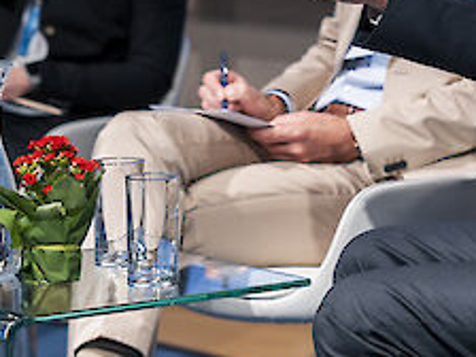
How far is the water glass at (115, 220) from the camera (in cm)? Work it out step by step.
Opposite edges: (122, 157), (104, 269)
Real span ≈ 16.6 cm
Span in the image = √((122 − 104)² + (269 − 157)²) = 113 px
Focal length ≈ 1870 px
Depth = focal length × real span ÷ span in the image = 1870 × 16.6 ÷ 113 = 274.7 cm
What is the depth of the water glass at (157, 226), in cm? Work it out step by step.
Opposite edges: (154, 172), (154, 294)
Real span ≈ 17.9 cm
Span in the image = 294 − 172 = 122 px
Depth = focal length × real span ÷ span in the image = 1870 × 17.9 ÷ 122 = 274.4 cm
